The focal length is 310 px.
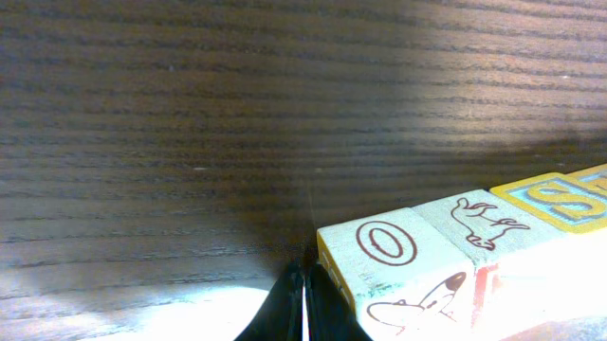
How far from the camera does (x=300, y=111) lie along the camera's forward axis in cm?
7.8

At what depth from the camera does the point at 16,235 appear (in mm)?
70

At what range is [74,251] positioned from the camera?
0.07 m

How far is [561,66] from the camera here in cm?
9.5

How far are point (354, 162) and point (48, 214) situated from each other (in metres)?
0.08

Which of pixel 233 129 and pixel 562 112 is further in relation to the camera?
pixel 562 112

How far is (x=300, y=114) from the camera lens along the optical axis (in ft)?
0.26

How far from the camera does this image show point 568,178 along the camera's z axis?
0.351 feet

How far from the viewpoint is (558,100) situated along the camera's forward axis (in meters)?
0.10

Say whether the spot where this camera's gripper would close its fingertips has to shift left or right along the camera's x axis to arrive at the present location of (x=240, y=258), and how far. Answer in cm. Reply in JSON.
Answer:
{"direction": "left", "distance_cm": 1.8}

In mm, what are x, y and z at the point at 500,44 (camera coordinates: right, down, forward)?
(55, -36, 86)

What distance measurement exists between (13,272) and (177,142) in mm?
50

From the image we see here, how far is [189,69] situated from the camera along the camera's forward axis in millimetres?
68

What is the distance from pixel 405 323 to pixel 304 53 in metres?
0.07

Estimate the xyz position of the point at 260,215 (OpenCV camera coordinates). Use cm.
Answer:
(-1.3, 1.2, 8.5)

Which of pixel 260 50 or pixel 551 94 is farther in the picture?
pixel 551 94

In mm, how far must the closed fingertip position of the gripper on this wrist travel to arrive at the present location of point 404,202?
40

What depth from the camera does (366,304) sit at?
7.1cm

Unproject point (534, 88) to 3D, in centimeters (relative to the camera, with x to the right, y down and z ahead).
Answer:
(7.1, -2.6, 9.5)

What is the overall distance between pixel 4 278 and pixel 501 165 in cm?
14.4

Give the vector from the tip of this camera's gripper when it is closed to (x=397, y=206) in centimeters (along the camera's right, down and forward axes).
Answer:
(3.0, -2.2, 0.2)

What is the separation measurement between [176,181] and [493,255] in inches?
3.24

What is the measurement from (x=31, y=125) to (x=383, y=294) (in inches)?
3.35

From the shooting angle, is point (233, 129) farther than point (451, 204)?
No
